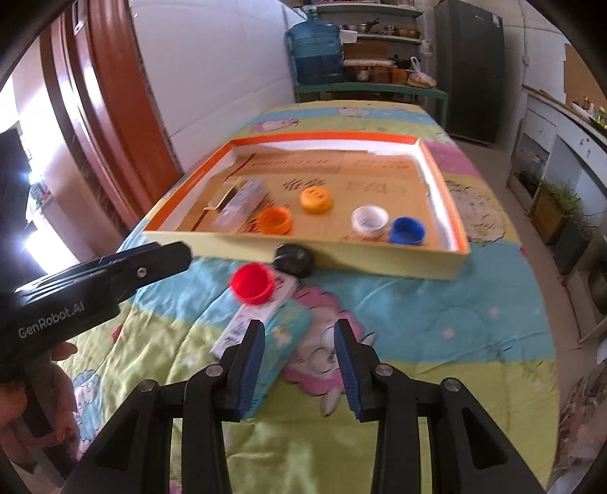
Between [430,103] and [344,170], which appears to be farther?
[430,103]

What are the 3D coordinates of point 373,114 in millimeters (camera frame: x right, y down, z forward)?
(176, -371, 465)

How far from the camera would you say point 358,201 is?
0.737 ft

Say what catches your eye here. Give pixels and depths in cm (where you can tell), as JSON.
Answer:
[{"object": "red bottle cap", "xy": [251, 284], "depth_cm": 16.0}, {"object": "small carton", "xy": [242, 322]}]

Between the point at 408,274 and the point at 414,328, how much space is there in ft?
0.139

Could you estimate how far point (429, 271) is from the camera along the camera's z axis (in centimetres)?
15.4

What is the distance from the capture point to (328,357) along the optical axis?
0.450 ft

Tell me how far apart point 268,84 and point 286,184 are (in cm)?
70.7

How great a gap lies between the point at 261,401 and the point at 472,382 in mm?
137

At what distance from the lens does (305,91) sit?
96.0 centimetres

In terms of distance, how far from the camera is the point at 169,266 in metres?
0.122

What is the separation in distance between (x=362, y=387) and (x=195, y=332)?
135mm

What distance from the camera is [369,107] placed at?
518 millimetres

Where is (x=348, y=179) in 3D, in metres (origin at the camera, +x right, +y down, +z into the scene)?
(0.054, -0.099, 0.251)

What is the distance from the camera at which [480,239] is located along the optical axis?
0.583 ft

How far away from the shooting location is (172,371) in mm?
141

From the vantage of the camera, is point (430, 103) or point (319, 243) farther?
point (430, 103)

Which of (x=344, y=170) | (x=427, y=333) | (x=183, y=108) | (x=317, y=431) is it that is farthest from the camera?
(x=183, y=108)
